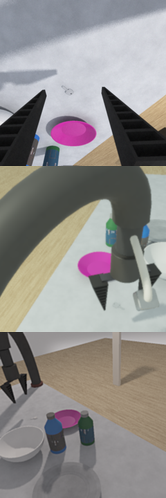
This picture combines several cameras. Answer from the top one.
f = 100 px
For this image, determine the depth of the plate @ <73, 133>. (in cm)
About 39.8 cm

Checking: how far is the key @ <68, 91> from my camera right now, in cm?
About 28.4 cm

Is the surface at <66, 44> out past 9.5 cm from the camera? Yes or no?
Yes

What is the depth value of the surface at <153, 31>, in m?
About 0.217 m

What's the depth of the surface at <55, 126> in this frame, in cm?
About 33.5 cm

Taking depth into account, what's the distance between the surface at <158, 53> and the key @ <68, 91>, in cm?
About 23.0 cm

